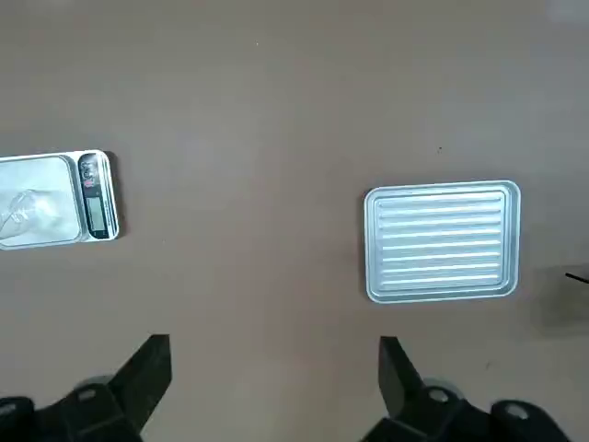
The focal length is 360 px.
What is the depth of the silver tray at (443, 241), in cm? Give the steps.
Physical span ≈ 25.7 cm
Edges: (365, 245), (518, 238)
Apparent span = √((518 − 365)² + (245 − 238)²) = 153 px
Depth = focal length × physical span ÷ apparent span = 360 × 25.7 ÷ 153 = 60.5 cm
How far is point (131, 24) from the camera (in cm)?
55.7
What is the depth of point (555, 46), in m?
0.555
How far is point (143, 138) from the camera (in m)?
0.583
